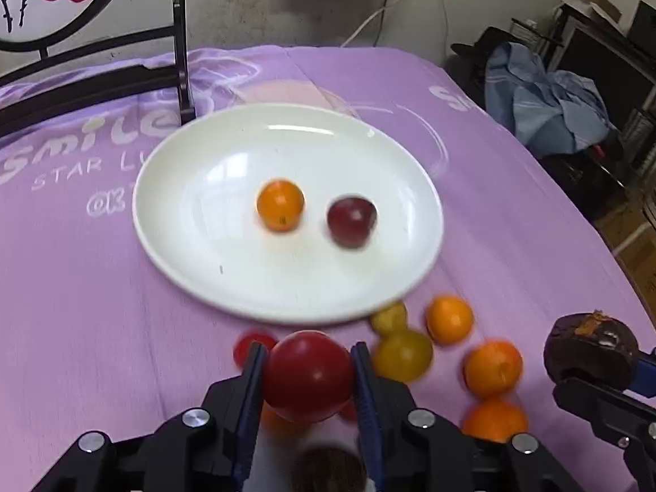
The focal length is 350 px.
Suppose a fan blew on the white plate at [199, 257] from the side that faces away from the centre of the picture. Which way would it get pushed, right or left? right
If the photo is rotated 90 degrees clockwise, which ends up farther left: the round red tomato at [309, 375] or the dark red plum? the round red tomato
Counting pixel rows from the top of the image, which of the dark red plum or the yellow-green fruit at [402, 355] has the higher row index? the yellow-green fruit
